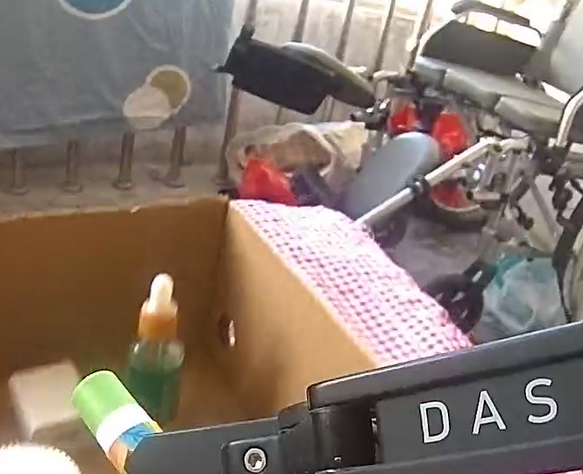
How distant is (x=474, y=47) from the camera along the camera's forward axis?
5.109 feet

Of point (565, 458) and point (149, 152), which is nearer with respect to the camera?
point (565, 458)

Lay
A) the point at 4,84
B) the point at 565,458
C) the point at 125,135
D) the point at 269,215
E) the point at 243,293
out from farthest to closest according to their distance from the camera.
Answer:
the point at 125,135 > the point at 4,84 > the point at 269,215 > the point at 243,293 > the point at 565,458

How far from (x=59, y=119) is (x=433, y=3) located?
109.8cm

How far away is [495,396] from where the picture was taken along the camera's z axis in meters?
0.077

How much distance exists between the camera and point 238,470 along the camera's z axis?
0.349 ft

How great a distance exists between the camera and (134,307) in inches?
15.64

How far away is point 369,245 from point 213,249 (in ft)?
0.853

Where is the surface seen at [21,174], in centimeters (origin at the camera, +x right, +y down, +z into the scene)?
(-67.3, -17.5, 156.4)

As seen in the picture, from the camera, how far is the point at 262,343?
38.5 centimetres

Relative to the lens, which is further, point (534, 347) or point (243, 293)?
point (243, 293)

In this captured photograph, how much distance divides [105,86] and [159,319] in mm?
1294

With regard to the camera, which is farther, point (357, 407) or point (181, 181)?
point (181, 181)

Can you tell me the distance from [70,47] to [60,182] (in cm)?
37.6

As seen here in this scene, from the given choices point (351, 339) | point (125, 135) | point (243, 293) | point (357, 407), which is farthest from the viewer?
point (125, 135)

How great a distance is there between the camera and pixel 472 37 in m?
1.543

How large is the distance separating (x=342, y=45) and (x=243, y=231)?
1516 mm

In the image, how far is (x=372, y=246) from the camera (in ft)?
2.088

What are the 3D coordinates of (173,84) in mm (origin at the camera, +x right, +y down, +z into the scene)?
(-284, -384, 1588)

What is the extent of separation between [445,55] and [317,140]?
1.243 feet

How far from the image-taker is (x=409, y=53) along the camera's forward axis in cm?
188.9

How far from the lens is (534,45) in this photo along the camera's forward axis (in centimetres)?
161.4

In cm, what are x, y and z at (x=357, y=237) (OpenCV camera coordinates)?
(6.4, -0.1, 64.5)
